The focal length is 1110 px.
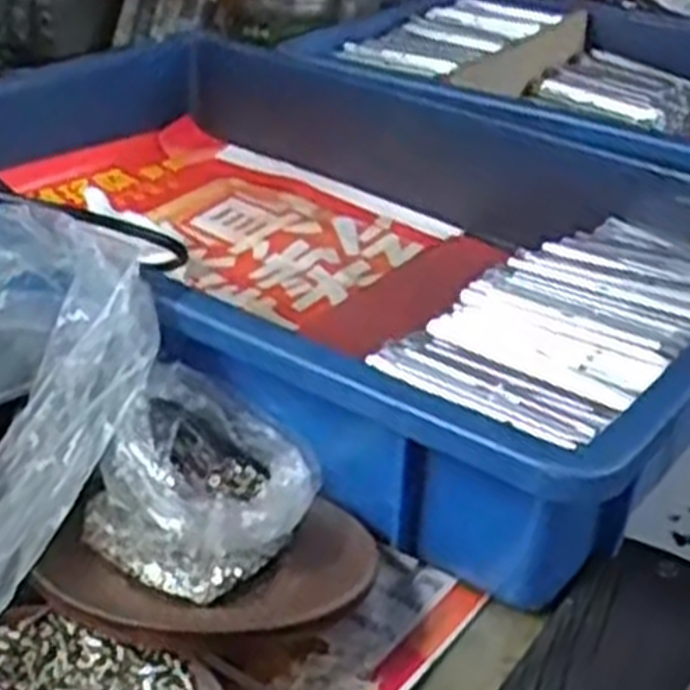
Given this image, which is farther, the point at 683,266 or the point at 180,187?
the point at 180,187

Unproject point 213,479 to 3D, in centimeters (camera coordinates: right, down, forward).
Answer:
(-4.9, 5.1, 41.7)

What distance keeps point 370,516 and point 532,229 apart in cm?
26.7

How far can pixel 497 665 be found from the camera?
1.199ft

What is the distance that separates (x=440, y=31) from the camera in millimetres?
820

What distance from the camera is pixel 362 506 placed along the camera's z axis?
0.409 m

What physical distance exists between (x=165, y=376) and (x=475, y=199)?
0.936 feet

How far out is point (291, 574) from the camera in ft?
1.241

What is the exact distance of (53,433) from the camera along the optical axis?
0.380 metres

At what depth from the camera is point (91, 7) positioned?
30.05 inches

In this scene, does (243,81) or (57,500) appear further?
(243,81)

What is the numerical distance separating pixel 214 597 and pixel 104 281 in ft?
0.392

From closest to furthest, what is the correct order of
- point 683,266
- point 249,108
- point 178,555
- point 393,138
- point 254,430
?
point 178,555 → point 254,430 → point 683,266 → point 393,138 → point 249,108

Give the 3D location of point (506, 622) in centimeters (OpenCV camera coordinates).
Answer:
(5.5, 9.5, 38.3)

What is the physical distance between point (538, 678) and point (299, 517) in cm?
10.1

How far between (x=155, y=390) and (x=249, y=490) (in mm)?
51

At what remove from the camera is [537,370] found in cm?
44.9

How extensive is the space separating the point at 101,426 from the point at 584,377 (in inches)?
7.47

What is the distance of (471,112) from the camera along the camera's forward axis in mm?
635

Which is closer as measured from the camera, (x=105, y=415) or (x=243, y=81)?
(x=105, y=415)

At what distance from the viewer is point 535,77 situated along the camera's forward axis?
0.823 meters

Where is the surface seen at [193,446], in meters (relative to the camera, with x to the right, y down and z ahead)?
(-0.058, 0.039, 0.425)

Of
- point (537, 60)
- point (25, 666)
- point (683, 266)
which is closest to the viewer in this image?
point (25, 666)
